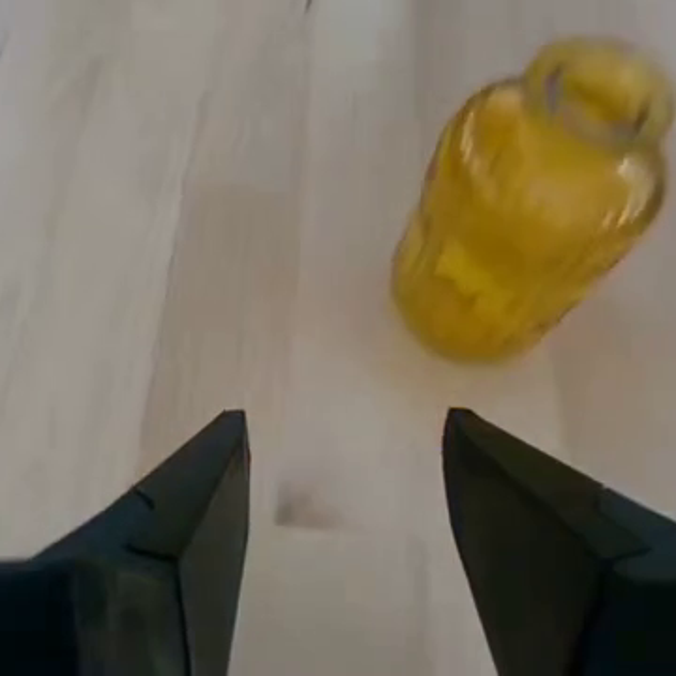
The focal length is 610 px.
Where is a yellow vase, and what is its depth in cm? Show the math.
Position in the image: (537, 209)
Endpoints: (454, 118), (606, 270)
Size in pixels = √((606 − 454)² + (270 − 118)²) = 215 px
True size ≈ 5.9 cm
Depth = focal length × true size / size in pixels = 610 × 5.9 / 215 = 16.7 cm
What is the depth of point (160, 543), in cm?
6.1
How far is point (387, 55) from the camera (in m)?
0.280
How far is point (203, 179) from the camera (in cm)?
24.6
